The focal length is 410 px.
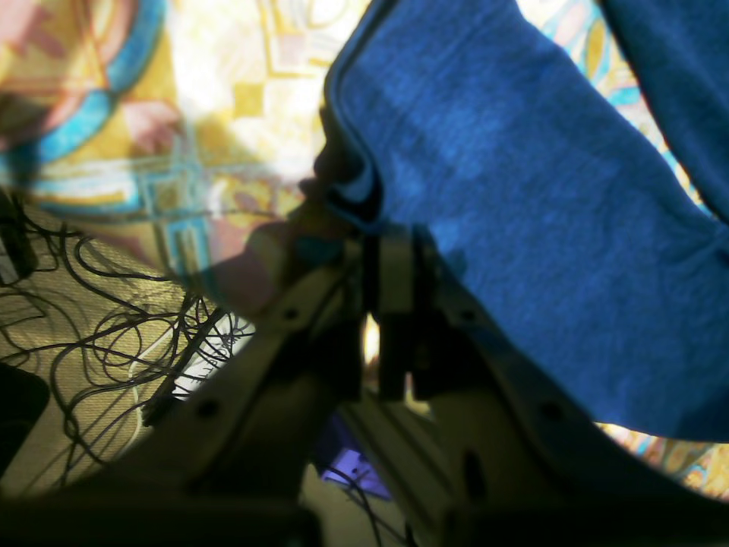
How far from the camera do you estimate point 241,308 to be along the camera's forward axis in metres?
0.116

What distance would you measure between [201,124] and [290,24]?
3.2 cm

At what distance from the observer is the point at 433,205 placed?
0.415ft

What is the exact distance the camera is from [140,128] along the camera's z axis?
94 mm

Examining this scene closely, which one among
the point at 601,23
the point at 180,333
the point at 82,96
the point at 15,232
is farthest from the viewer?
the point at 180,333

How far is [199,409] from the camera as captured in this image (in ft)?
0.209

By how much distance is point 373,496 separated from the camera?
403 millimetres

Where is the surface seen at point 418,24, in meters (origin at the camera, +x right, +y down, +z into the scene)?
(0.014, -0.065, 0.108)

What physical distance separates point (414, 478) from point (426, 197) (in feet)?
1.011

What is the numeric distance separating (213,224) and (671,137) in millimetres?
192

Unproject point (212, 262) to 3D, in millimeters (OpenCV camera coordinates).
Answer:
(-39, -3, 109)

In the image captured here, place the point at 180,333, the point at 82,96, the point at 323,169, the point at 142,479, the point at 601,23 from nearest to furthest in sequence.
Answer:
the point at 142,479 → the point at 82,96 → the point at 323,169 → the point at 601,23 → the point at 180,333

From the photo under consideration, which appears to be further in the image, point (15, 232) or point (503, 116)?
point (15, 232)

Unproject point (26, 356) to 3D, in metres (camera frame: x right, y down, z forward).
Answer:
(-0.602, 0.149, 0.766)

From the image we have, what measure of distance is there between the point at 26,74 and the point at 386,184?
3.15 inches

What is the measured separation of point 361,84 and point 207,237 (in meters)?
0.055

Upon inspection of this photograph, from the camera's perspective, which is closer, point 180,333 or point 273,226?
point 273,226

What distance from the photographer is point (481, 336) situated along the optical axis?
0.078m

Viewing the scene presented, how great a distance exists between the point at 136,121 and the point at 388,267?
0.064 m

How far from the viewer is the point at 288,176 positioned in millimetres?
111

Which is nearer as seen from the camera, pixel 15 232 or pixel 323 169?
pixel 323 169

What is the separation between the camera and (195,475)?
5.3 centimetres

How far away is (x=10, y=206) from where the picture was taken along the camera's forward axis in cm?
67.8
